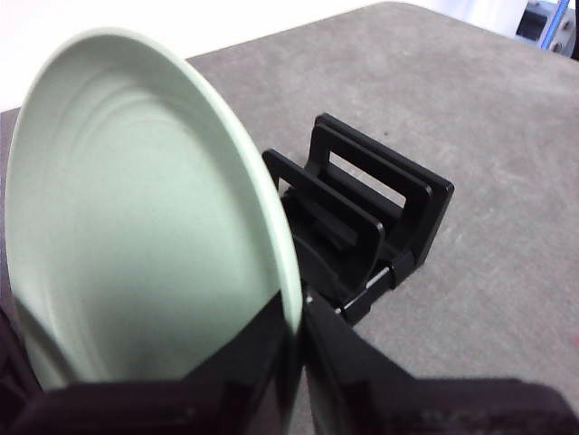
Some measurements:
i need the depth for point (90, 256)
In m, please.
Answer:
0.186 meters
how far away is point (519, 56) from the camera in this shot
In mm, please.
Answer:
620 millimeters
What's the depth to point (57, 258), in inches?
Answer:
7.7 inches
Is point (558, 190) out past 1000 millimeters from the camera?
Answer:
No
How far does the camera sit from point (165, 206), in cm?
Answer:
15.8 centimeters
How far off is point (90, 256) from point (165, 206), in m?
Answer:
0.056 meters
